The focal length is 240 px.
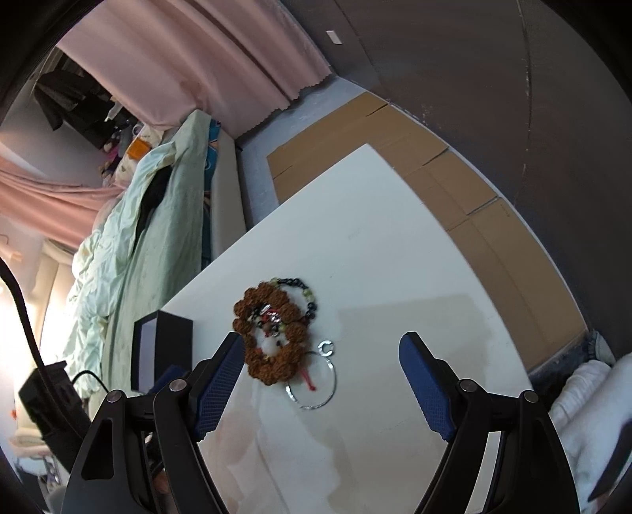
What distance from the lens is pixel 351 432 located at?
158mm

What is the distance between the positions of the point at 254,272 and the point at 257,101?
146.4 cm

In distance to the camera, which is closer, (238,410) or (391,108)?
(238,410)

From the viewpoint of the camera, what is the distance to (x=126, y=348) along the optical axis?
1.447ft

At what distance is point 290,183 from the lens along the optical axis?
1.017 m

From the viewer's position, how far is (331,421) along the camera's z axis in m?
0.169

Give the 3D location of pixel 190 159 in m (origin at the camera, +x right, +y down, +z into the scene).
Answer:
(-0.495, -0.433, 0.767)

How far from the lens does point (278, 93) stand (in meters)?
1.176

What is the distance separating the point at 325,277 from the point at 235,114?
4.939 ft

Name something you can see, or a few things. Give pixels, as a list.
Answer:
- small C-shaped ring (326, 348)
- silver hoop (316, 390)

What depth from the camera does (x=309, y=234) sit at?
24.8 centimetres

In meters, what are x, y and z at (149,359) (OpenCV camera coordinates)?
(-0.272, 0.139, 0.303)

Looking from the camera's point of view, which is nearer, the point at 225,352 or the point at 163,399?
the point at 163,399

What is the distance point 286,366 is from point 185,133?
1214mm

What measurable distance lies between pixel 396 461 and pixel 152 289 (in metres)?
0.535

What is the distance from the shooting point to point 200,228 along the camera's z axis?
0.637 m

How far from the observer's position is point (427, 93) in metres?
0.555

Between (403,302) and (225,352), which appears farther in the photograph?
(403,302)
